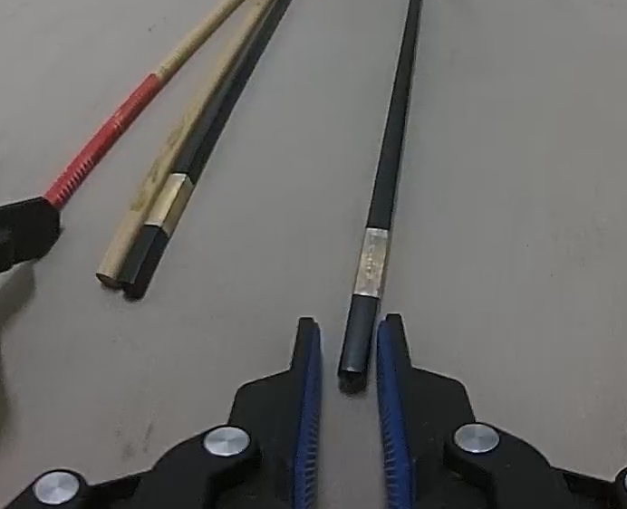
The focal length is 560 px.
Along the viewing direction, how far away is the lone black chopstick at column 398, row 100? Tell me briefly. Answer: Looks like 7.0 in.
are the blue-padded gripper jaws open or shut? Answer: open
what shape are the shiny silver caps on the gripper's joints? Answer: They're round, like flat discs.
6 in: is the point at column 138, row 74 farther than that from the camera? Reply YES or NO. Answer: YES
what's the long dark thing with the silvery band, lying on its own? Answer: a black chopstick
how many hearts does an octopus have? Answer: three
